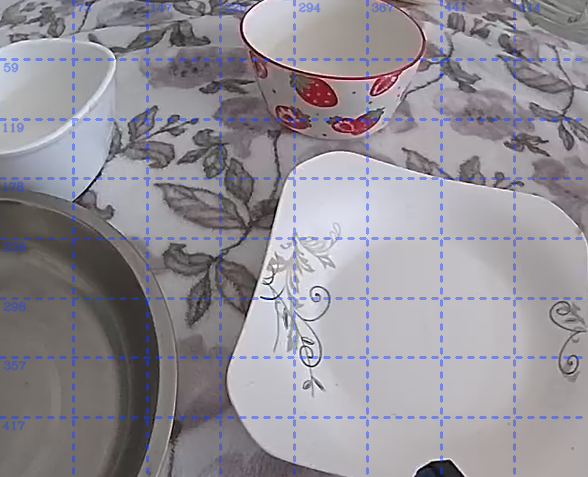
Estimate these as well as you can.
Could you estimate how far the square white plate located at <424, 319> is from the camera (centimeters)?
26.5
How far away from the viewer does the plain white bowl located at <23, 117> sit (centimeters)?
34.2
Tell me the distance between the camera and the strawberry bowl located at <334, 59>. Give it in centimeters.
39.2
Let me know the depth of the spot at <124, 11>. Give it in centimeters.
46.1
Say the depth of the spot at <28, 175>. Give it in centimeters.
26.9
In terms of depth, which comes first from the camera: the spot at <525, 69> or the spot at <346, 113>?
spot at <346, 113>
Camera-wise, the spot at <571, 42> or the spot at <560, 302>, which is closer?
spot at <560, 302>
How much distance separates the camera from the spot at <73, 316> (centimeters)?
26.1
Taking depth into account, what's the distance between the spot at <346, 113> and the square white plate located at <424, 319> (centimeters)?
12.7
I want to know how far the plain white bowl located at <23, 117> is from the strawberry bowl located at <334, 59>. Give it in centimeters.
22.4
